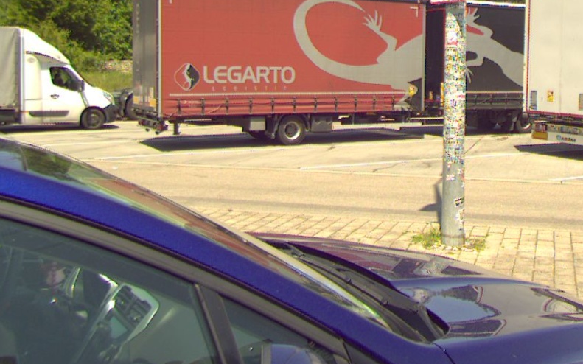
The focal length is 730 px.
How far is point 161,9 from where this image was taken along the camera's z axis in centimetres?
1731

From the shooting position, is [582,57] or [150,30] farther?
[150,30]

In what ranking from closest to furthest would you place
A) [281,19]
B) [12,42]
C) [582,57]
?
[582,57]
[281,19]
[12,42]

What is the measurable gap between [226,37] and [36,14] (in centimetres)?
2350

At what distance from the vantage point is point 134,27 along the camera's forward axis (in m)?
18.8

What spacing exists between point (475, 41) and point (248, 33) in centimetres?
738

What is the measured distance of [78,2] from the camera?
37728 mm

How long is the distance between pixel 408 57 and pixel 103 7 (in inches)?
914

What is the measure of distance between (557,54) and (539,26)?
91cm

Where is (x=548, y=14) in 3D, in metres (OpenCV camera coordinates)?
(6.02, -3.75, 16.23)

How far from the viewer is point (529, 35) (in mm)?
16883

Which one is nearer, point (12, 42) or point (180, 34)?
point (180, 34)

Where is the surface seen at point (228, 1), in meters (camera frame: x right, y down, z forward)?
(-1.58, -4.32, 17.98)

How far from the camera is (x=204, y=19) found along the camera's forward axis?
700 inches

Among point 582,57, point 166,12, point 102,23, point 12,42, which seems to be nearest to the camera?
point 582,57

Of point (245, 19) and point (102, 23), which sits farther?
point (102, 23)

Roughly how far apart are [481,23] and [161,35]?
9.81 meters

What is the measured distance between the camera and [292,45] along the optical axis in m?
18.9

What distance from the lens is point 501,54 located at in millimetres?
21913

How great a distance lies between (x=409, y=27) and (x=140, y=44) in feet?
24.5

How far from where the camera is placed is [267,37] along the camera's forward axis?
1859 cm

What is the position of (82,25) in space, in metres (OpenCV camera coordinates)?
(-10.82, -7.92, 38.45)

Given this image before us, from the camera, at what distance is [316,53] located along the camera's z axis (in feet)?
62.9
